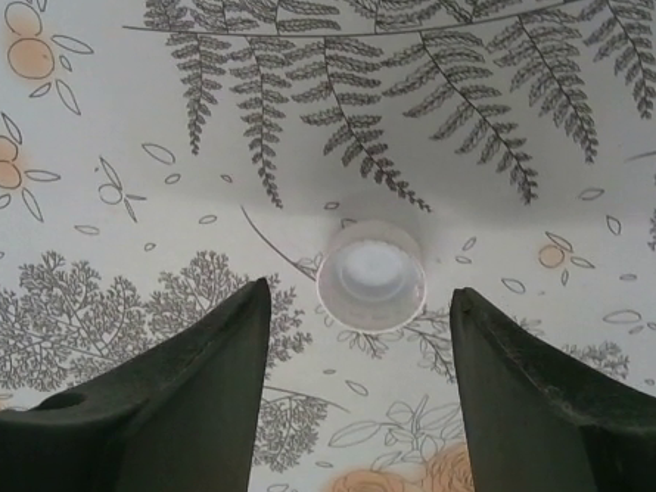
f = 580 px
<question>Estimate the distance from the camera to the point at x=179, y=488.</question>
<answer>7.9 cm</answer>
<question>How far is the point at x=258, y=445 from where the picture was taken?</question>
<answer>21.3 cm</answer>
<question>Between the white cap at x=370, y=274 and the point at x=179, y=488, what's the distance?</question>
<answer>10.5 cm</answer>
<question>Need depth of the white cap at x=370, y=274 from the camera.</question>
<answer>17.6 cm</answer>
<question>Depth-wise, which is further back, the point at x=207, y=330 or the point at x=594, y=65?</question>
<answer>the point at x=594, y=65</answer>
